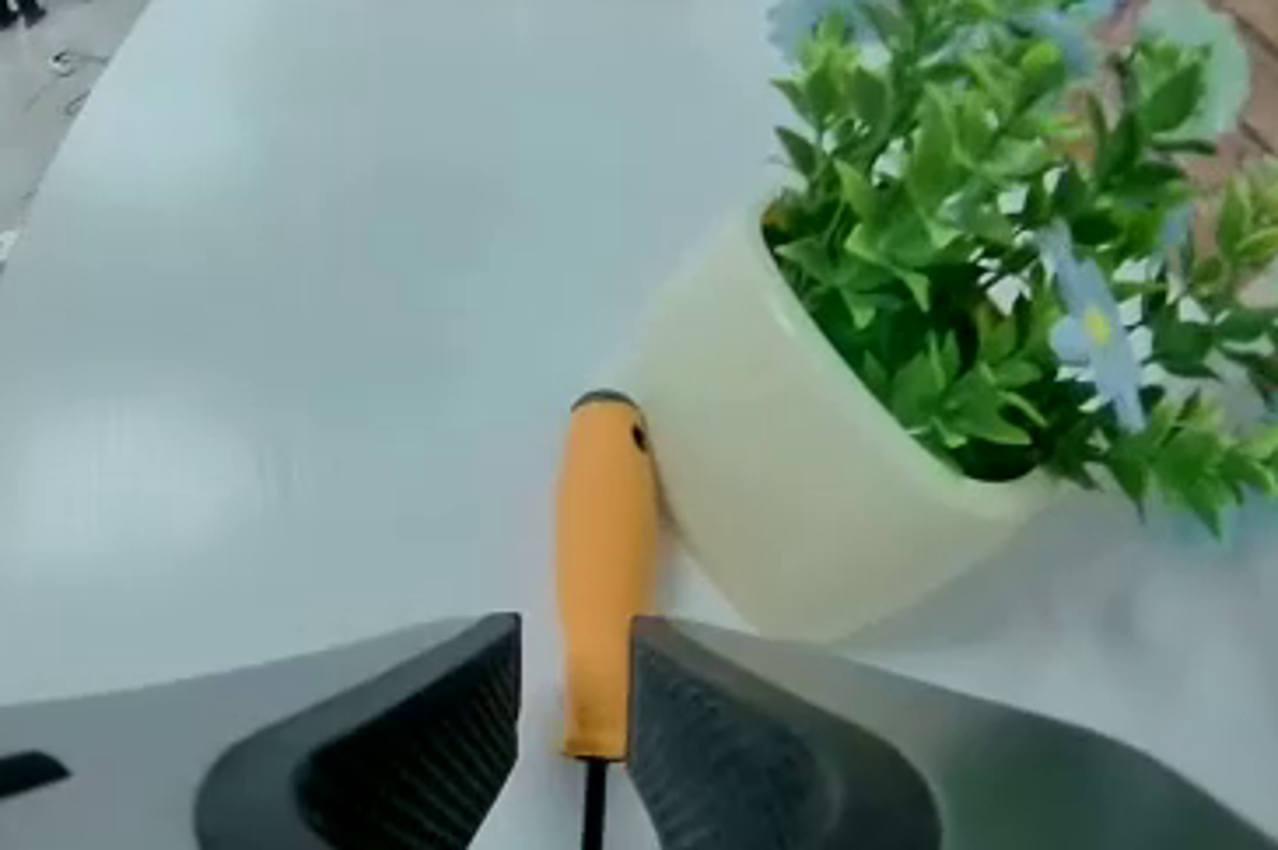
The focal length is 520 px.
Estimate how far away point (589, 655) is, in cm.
12.5
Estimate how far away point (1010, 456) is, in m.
0.09
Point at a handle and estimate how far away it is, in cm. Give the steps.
Location: (600, 557)
Opposite edges: (554, 577), (653, 577)
Size in the image = 653 - 554 = 99 px
Real size ~ 2.6 cm
Depth = focal length * real size / size in the image = 520 * 2.6 / 99 = 13.7 cm
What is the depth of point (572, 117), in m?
0.29
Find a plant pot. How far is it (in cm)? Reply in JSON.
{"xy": [821, 452], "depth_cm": 10.5}
